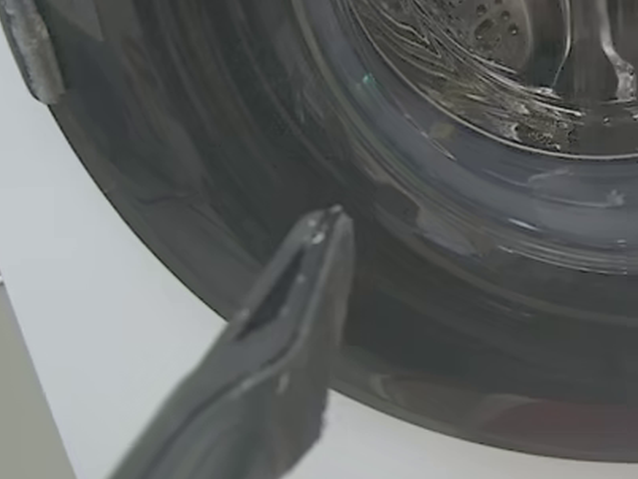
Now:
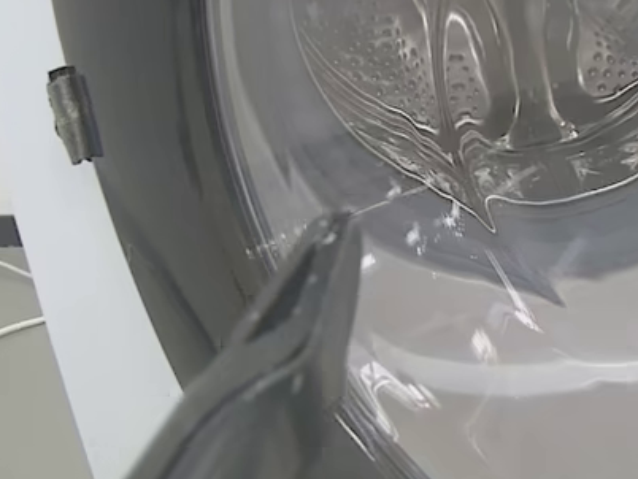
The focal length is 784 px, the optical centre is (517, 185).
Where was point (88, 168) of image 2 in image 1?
[58, 105]
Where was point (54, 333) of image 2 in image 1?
[13, 301]
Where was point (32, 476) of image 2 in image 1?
[21, 444]
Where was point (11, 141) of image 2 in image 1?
out of view
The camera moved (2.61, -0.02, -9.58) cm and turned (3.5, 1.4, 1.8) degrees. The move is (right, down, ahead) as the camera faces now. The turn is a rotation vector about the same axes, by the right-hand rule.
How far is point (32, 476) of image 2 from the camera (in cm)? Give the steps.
Same point in image 1: (21, 444)
Lens distortion: too large to triangulate
Depth by eye ≈ 74.8 cm
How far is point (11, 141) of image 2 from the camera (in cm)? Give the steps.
Same point in image 1: out of view, so can't triangulate
Depth by eye ≈ 41.6 cm
